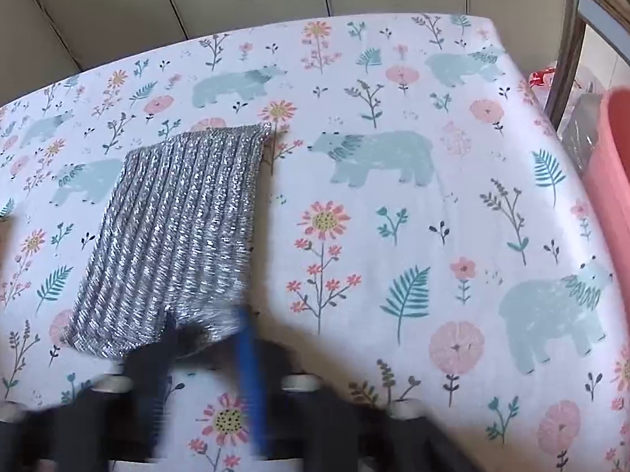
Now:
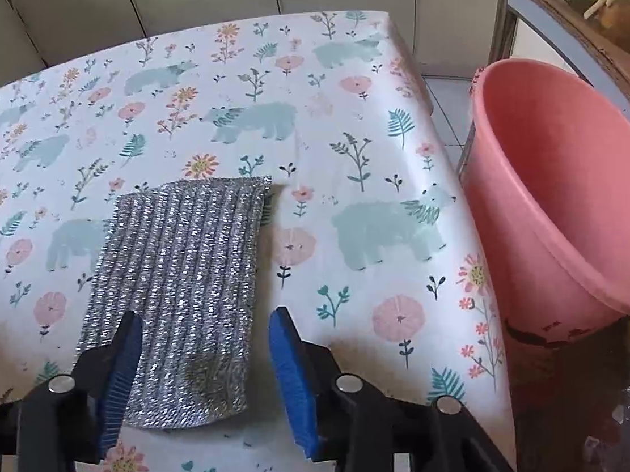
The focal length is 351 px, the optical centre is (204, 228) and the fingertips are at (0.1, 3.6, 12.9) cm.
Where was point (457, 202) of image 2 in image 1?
[613, 281]
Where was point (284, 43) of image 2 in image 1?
[389, 50]
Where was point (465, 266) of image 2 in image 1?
[620, 360]
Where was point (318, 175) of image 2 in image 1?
[475, 240]
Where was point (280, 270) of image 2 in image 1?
[448, 381]
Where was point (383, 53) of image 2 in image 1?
[505, 72]
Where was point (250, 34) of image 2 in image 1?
[345, 36]
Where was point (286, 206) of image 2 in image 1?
[446, 287]
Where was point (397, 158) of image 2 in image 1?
[550, 218]
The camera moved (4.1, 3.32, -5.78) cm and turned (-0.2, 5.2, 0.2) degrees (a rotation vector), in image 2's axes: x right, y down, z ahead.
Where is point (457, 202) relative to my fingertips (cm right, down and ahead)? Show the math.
Match in image 1: (613, 281)
Lens distortion: too large to triangulate
Estimated depth ~ 13.6 cm
Right of the camera ~ 12.1 cm
Down from the camera ~ -1.2 cm
Offset = (right, down, depth) - fingertips = (12.1, -1.2, 13.6) - (0.1, 3.6, 12.9) = (12.0, -4.8, 0.7) cm
Between the fingers? no
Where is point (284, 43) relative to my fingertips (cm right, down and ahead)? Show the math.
Match in image 1: (389, 50)
Lens distortion: too large to triangulate
Estimated depth ~ 26.4 cm
Right of the camera ~ 6.9 cm
Down from the camera ~ -15.7 cm
Offset = (right, down, depth) - fingertips = (6.9, -15.7, 26.4) - (0.1, 3.6, 12.9) = (6.8, -19.3, 13.5) cm
Between the fingers? no
